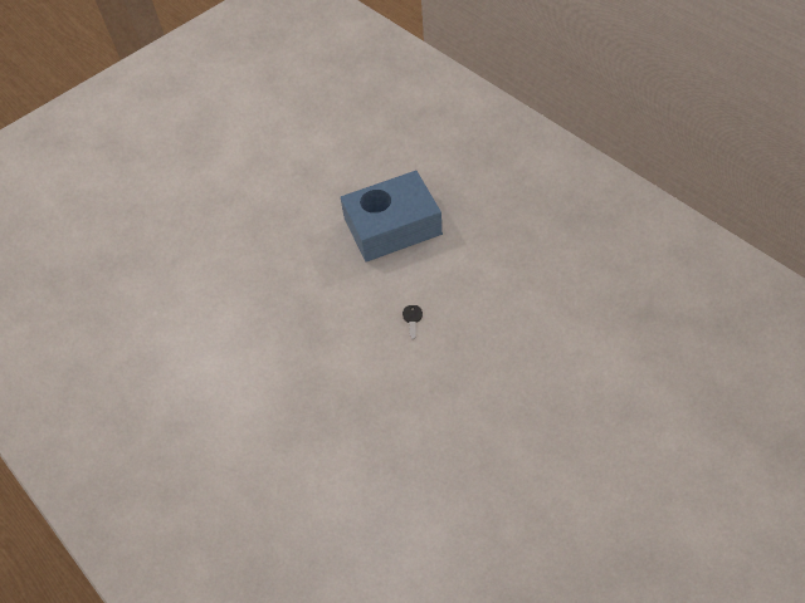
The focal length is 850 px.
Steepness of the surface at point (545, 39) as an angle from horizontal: 90 deg
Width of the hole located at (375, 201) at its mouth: 3 cm
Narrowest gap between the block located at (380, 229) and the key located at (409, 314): 8 cm
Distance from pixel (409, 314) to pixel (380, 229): 10 cm
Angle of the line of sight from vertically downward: 35 deg
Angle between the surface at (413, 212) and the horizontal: 1 deg
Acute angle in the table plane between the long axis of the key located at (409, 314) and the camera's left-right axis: 89 deg
